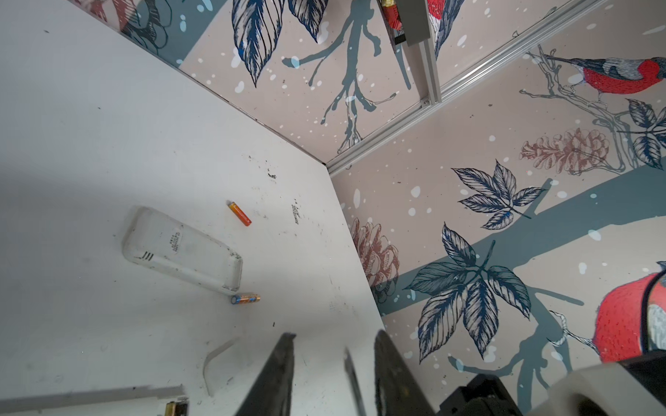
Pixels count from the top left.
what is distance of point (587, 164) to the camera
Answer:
0.591 metres
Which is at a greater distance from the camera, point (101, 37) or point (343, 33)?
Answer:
Point (343, 33)
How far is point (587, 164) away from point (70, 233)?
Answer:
0.927 metres
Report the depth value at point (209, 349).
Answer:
0.271 metres
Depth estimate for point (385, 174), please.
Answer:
0.841 metres
